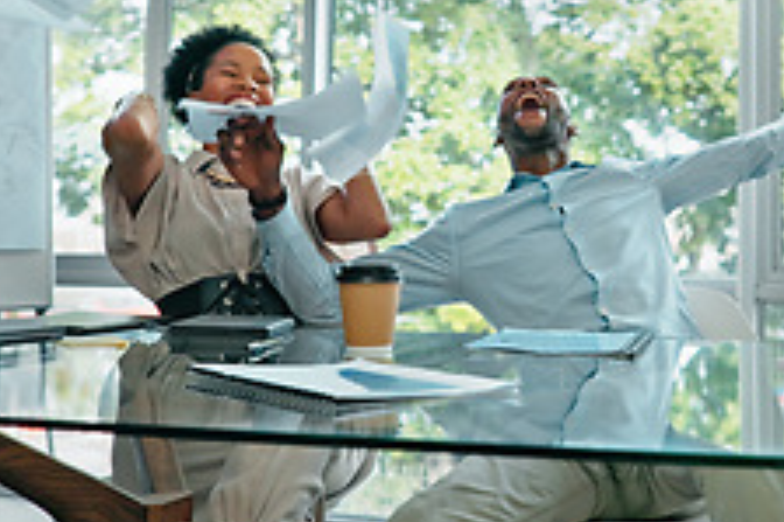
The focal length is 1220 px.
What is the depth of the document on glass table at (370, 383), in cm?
123.1
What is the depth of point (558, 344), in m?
1.632
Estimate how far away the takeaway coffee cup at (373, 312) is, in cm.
158.7
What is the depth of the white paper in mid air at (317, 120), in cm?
180.4
